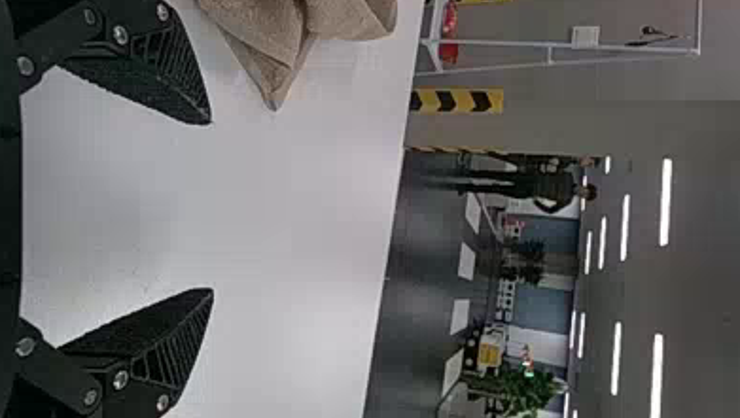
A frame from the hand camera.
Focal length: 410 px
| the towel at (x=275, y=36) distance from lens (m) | 0.3 |
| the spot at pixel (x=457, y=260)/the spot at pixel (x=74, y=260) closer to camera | spot at pixel (x=74, y=260) |
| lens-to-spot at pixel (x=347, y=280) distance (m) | 0.5 |
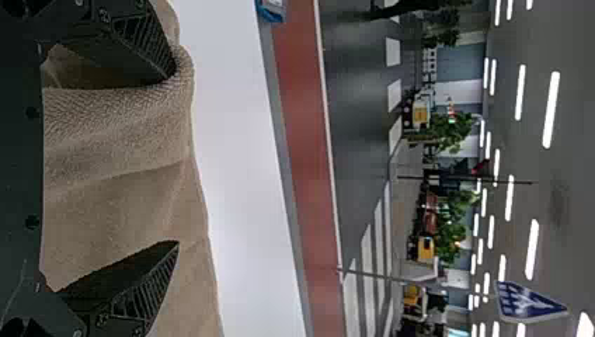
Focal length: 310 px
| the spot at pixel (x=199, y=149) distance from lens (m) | 0.4 |
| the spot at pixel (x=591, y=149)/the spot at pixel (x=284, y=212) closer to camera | spot at pixel (x=284, y=212) |
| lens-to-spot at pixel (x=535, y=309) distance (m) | 2.5 |
